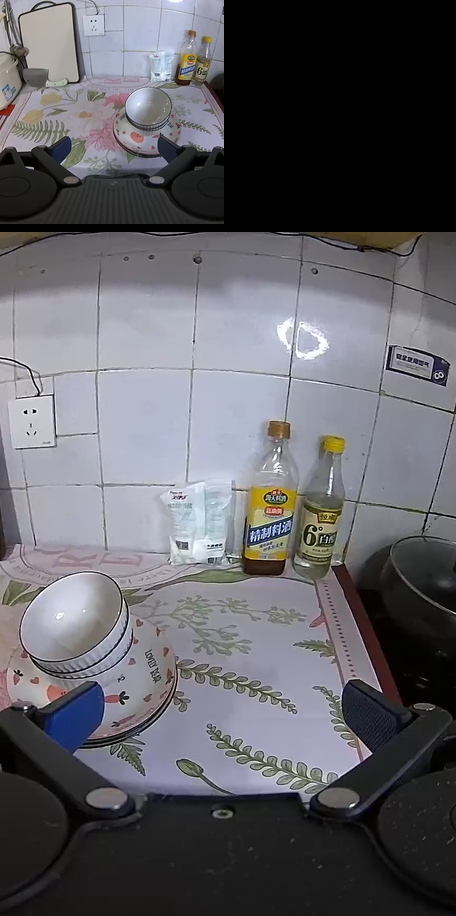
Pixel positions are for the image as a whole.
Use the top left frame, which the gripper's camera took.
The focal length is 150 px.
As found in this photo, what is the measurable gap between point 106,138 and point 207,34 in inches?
24.66

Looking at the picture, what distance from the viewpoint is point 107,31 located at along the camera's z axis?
53.6 centimetres

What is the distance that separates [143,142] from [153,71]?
1.151ft

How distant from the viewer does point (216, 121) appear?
18.21 inches

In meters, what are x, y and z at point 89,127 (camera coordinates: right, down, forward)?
(-0.073, 0.049, 0.471)

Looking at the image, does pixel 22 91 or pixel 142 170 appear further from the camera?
pixel 22 91

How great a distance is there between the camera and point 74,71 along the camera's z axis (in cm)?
61.3

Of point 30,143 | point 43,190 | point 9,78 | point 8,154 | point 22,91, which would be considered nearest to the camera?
point 43,190

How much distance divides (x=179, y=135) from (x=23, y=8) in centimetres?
78.2

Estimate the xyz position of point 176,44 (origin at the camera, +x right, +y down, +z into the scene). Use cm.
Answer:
(28.6, -29.6, 55.0)

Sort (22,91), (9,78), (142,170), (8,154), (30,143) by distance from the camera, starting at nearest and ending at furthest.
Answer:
(8,154)
(142,170)
(30,143)
(9,78)
(22,91)

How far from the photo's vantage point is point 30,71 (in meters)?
0.609

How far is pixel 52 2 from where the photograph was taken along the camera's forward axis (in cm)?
43.1

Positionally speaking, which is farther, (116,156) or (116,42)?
(116,42)

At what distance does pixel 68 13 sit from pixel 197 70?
24.26 inches

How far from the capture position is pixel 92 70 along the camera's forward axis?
673mm

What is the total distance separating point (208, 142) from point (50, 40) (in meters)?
0.722

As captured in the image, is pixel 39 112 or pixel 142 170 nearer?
pixel 142 170

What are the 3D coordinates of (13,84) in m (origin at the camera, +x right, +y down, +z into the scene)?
(-0.452, -0.119, 0.549)

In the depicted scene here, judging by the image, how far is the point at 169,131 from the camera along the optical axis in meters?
0.413

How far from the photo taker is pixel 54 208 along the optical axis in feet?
0.141

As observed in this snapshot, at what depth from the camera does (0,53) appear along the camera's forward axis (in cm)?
50.1

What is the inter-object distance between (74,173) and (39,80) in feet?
1.552
